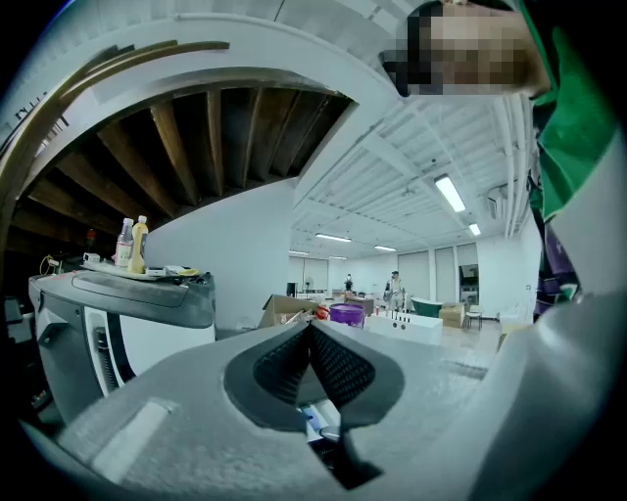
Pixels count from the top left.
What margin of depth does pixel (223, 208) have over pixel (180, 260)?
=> My estimate is 0.26 metres.
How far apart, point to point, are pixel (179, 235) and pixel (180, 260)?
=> Looks like 0.27 metres.
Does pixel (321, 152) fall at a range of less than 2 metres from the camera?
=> yes
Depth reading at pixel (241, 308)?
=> Somewhere near 1.52 metres.
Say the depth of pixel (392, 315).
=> 3.09 metres.
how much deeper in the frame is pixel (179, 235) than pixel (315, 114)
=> It's 0.27 metres deeper.
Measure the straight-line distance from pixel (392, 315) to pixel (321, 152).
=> It comes to 3.64 metres.
